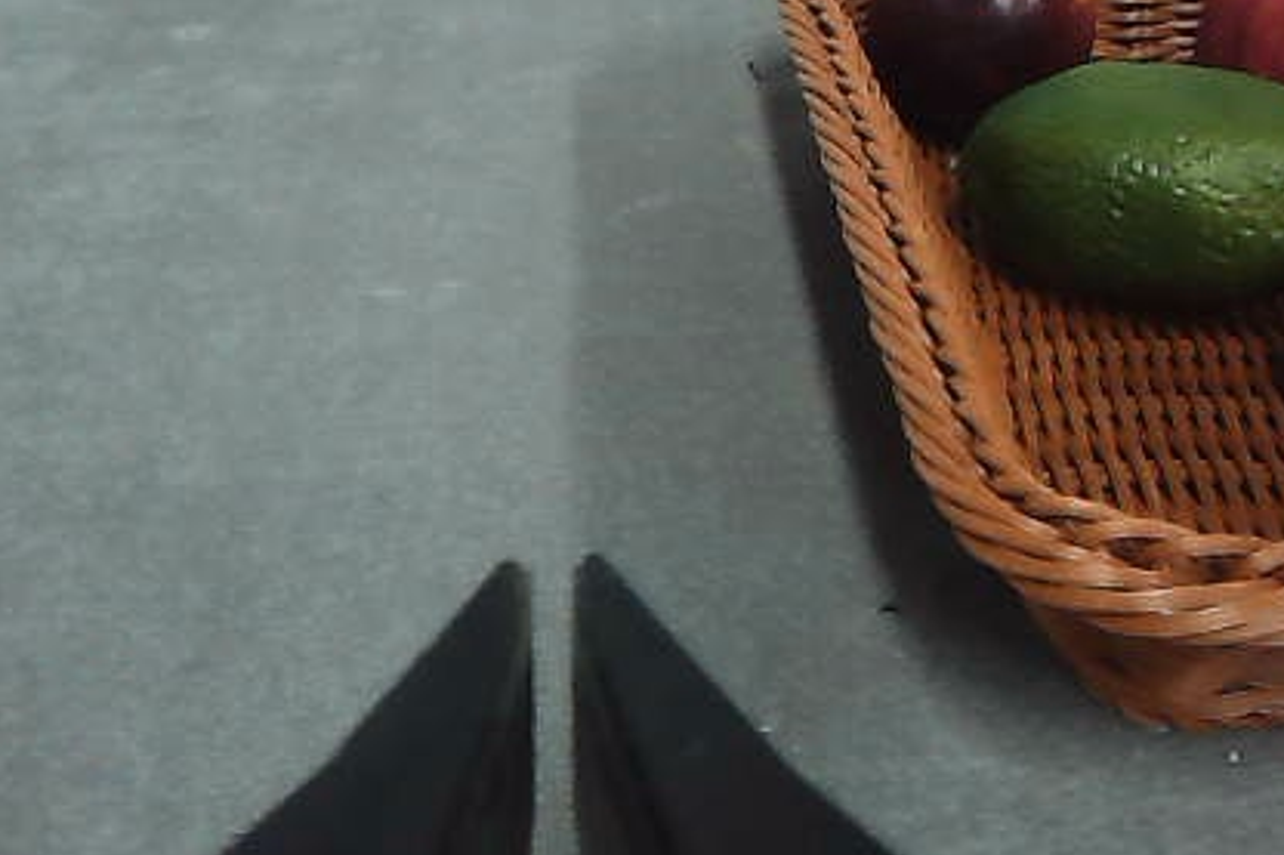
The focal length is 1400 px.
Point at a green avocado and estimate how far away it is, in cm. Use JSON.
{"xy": [1125, 183], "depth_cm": 29.6}
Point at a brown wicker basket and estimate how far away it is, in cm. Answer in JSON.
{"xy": [1125, 461], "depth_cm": 28.3}
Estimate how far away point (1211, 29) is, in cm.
34.7
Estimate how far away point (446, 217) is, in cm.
40.7
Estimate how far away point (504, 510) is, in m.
0.30
